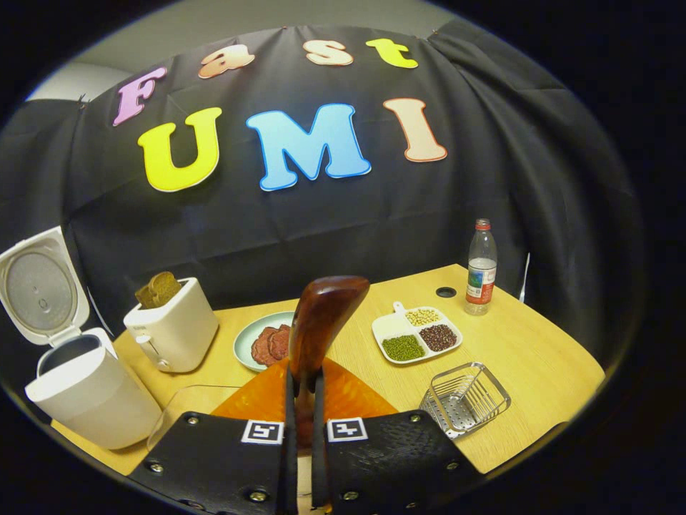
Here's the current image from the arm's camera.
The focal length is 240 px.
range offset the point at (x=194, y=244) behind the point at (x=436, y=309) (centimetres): 15
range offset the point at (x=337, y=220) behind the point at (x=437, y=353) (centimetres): 34
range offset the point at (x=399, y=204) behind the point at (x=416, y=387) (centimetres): 41
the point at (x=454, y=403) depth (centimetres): 23
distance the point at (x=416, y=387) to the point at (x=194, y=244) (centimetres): 73
